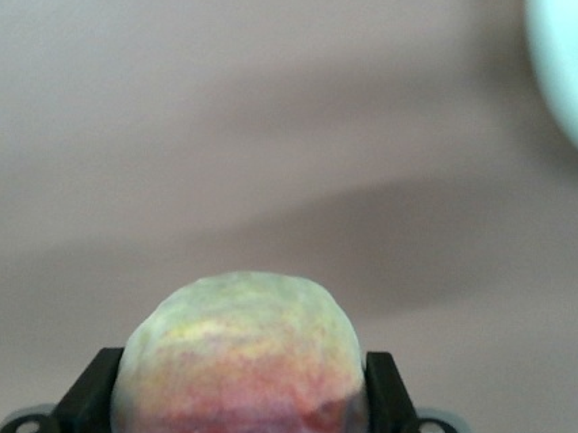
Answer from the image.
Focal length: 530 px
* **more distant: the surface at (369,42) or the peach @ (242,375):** surface at (369,42)
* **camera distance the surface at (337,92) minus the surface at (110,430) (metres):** 0.132
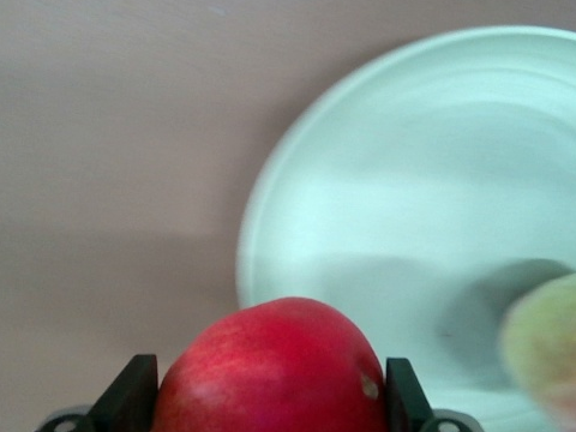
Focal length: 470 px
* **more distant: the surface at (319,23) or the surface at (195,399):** surface at (319,23)
